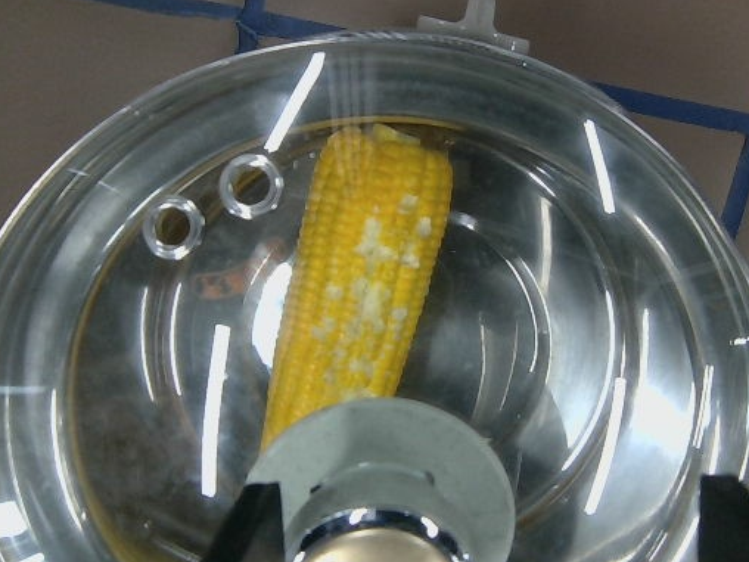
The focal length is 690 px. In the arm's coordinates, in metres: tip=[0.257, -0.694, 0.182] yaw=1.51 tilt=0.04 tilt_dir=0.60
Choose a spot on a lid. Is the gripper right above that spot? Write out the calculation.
Lid: at (594, 334)
Going straight down, the gripper lands at: (480, 465)
Offset right in the picture ≈ 0.057 m
Offset up in the picture ≈ 0.001 m
Picture right, in the arm's axes = (cos(yaw), sin(yaw)) = (cos(1.51), sin(1.51)) = (0.061, 0.998)
Picture up, in the arm's axes = (-sin(yaw), cos(yaw)) = (-0.998, 0.061)
Move = offset right * picture right + offset up * picture up = 0.057 * (0.061, 0.998) + 0.001 * (-0.998, 0.061) = (0.002, 0.057) m
New position = tip + move = (0.257, -0.694) + (0.002, 0.057) = (0.259, -0.637) m
Length of the move = sqrt(0.002^2 + 0.057^2) = 0.057 m
Lined up (within 0.02 m)? 0.057 >= 0.02, so no
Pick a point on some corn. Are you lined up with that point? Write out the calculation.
Corn: at (381, 186)
Going straight down, the gripper lands at: (480, 465)
Offset right in the picture ≈ -0.027 m
Offset up in the picture ≈ 0.066 m
Picture right, in the arm's axes = (cos(yaw), sin(yaw)) = (cos(1.51), sin(1.51)) = (0.061, 0.998)
Picture up, in the arm's axes = (-sin(yaw), cos(yaw)) = (-0.998, 0.061)
Move = offset right * picture right + offset up * picture up = -0.027 * (0.061, 0.998) + 0.066 * (-0.998, 0.061) = (-0.068, -0.023) m
New position = tip + move = (0.257, -0.694) + (-0.068, -0.023) = (0.189, -0.717) m
Length of the move = sqrt((-0.068)^2 + (-0.023)^2) = 0.072 m
Lined up (within 0.02 m)? 0.072 >= 0.02, so no
